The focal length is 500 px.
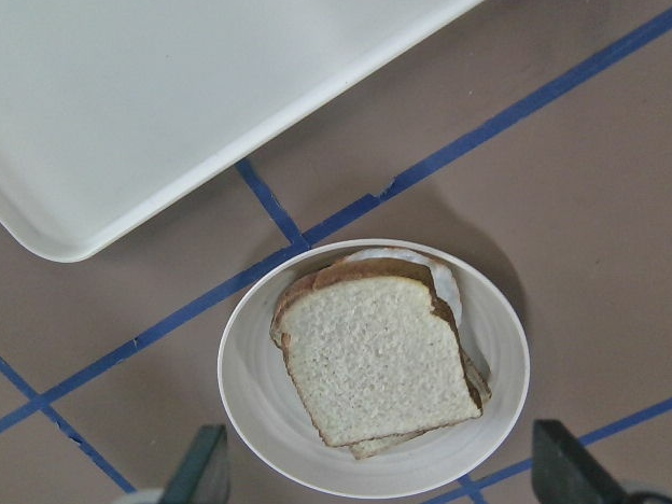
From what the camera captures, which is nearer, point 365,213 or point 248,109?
point 248,109

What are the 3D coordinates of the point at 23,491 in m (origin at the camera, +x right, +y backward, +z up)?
(-0.262, -0.417, -0.201)

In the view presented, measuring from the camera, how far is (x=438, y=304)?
274 mm

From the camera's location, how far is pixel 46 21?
0.269m

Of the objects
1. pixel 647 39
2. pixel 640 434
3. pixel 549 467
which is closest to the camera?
pixel 549 467

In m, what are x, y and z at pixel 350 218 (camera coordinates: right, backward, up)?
(0.009, -0.307, 0.021)

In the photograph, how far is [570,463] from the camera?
120mm

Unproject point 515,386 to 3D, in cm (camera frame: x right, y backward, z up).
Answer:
(11.5, -32.0, -8.6)

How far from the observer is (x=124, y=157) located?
0.974ft

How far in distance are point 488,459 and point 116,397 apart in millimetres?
282

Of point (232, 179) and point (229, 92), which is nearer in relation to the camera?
point (229, 92)

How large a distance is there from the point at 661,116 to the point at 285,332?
24.2 centimetres

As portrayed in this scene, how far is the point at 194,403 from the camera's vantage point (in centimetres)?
37.0

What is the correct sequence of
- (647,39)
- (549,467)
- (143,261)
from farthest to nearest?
(143,261) > (647,39) > (549,467)

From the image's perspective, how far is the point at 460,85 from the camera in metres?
0.274

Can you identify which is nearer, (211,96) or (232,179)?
(211,96)

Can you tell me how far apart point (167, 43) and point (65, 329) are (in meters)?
0.209

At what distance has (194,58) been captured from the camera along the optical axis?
273 mm

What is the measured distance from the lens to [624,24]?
25.7 centimetres

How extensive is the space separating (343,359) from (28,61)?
0.798 ft

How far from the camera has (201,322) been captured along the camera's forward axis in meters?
0.342

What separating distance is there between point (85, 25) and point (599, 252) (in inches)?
12.73

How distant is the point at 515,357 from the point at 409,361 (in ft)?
0.239
